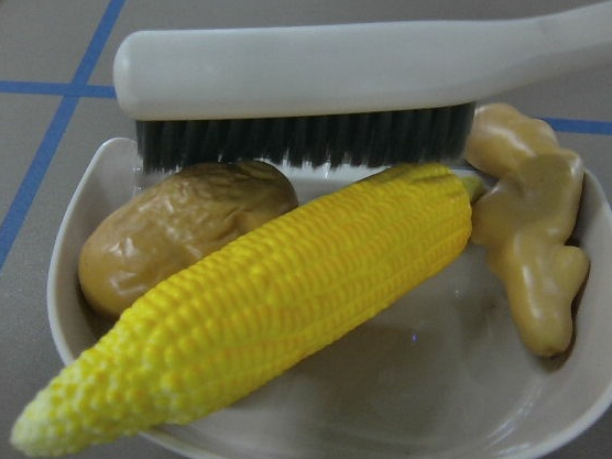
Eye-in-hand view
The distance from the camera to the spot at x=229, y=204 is 18.3 cm.
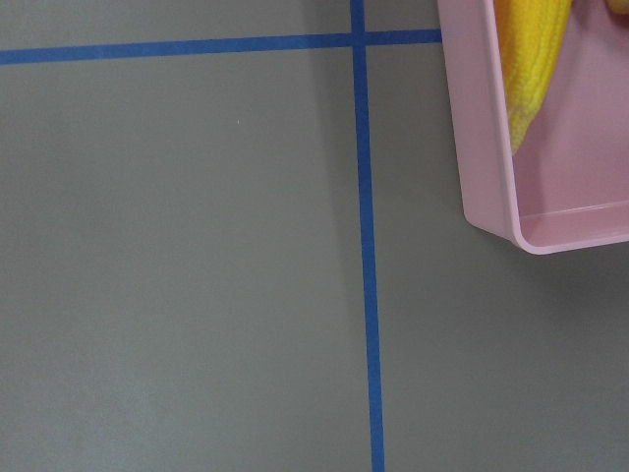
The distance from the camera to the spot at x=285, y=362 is 35.1 cm.
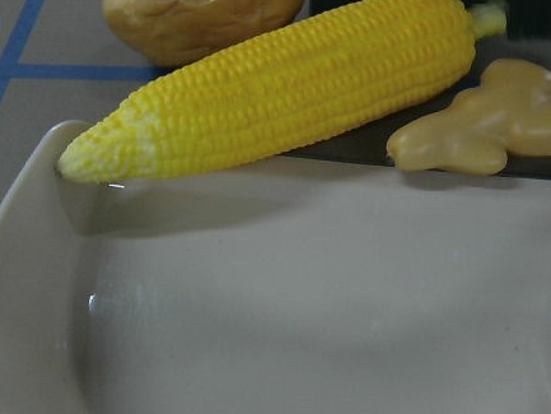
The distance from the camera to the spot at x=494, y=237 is 23.8 cm.
